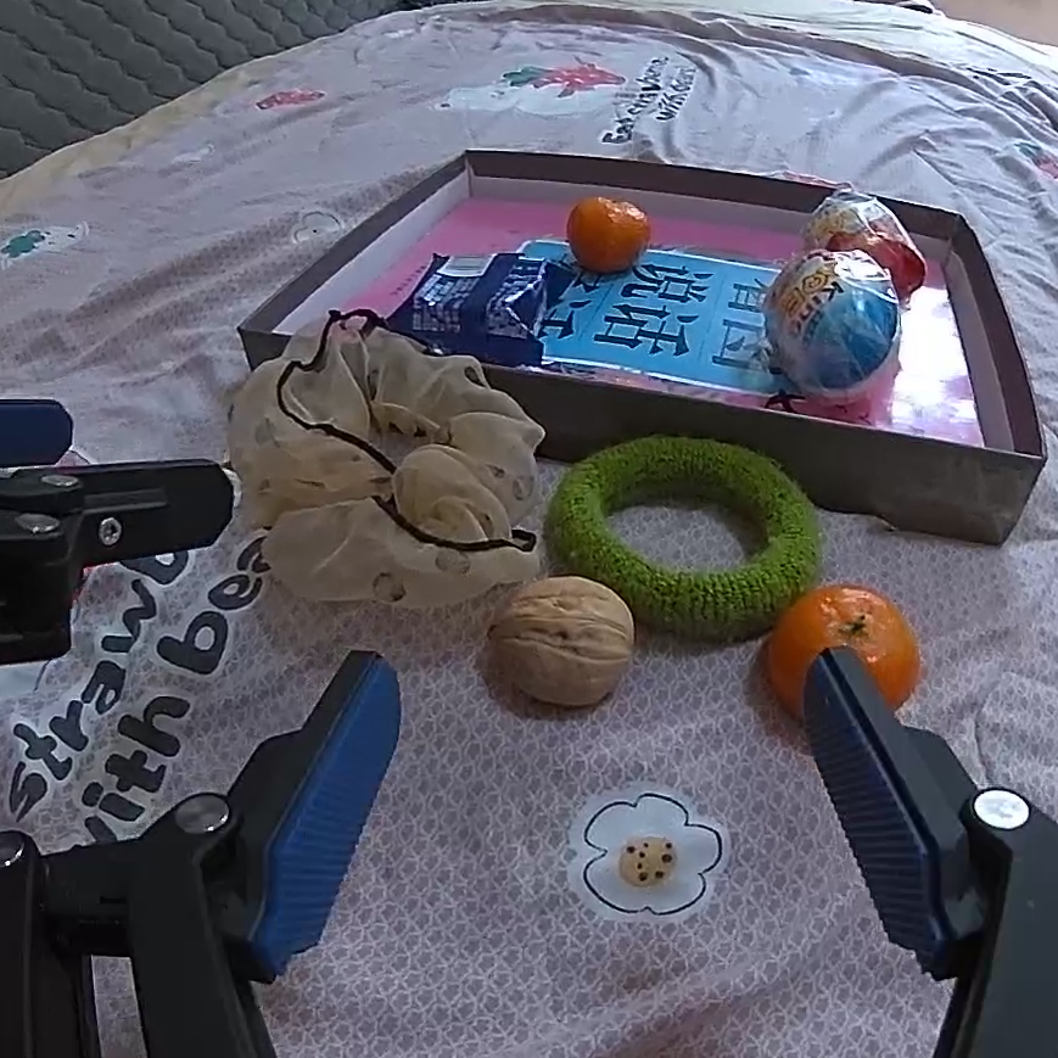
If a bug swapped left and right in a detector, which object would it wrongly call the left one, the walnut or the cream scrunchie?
the walnut

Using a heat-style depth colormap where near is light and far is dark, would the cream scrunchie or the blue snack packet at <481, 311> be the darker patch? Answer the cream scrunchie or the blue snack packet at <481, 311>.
the blue snack packet

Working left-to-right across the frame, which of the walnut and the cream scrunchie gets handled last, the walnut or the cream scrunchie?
the walnut

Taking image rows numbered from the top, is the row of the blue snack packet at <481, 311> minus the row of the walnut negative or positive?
negative

